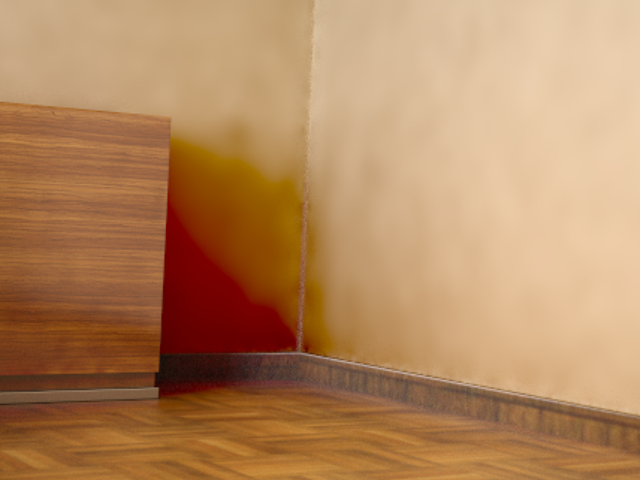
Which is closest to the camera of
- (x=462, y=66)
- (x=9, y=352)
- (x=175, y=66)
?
(x=9, y=352)

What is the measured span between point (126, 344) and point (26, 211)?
0.53 metres

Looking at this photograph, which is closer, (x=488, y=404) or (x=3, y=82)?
(x=488, y=404)

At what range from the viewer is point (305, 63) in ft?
16.4

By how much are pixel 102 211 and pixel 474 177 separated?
1171mm

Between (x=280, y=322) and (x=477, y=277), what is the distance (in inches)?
42.0

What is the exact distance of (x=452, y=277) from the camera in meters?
4.25

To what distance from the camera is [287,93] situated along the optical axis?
4.96m

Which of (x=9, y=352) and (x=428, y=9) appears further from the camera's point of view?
(x=428, y=9)

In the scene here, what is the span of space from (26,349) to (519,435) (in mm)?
1478

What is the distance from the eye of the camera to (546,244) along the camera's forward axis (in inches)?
153

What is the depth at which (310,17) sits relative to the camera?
501 centimetres

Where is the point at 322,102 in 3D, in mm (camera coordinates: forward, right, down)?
(4946, 9, -519)

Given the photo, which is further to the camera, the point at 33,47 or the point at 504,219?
the point at 33,47

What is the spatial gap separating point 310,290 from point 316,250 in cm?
16

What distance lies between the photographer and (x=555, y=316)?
3.84 m

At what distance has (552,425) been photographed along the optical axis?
3828mm

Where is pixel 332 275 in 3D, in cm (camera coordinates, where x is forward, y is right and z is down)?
(485, 5, 13)

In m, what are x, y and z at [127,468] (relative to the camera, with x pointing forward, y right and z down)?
(3.02, -0.43, 0.51)

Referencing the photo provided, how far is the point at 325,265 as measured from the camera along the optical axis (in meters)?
4.89

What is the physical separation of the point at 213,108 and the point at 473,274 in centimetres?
123

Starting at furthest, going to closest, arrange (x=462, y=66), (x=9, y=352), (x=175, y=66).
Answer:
(x=175, y=66)
(x=462, y=66)
(x=9, y=352)

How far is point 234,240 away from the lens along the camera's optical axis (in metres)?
4.86
